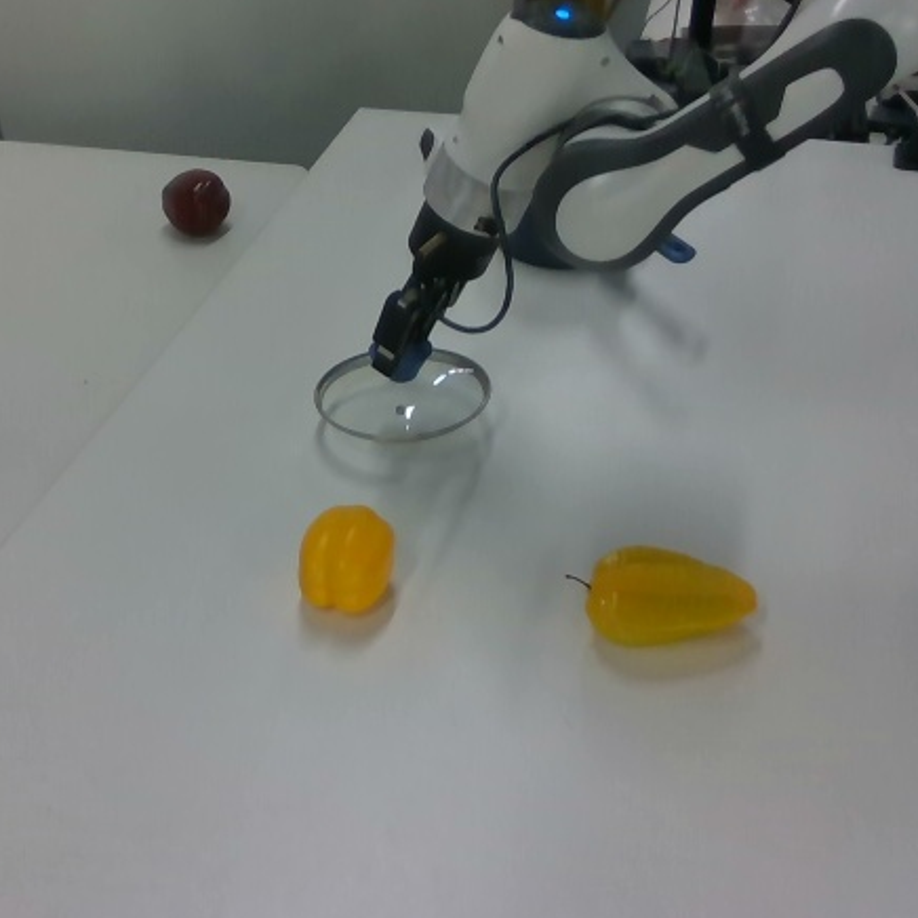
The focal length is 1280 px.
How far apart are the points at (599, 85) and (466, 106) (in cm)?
10.2
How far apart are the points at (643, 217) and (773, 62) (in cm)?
13.0
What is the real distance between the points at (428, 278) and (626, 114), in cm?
22.2
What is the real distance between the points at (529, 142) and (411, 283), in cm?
16.9
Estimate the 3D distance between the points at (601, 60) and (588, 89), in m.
0.02
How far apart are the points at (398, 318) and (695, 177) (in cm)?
29.1
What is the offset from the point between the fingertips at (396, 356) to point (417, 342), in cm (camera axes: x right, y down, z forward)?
2.1, -1.5, 1.6
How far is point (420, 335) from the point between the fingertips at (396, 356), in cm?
3.3
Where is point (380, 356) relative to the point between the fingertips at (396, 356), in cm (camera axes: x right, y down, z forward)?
-1.9, 0.3, -4.2
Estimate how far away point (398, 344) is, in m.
1.12
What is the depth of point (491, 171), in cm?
101.4
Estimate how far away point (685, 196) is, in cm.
90.2
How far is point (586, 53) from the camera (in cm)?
94.8
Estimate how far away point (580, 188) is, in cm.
91.3
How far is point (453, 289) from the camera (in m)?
1.15
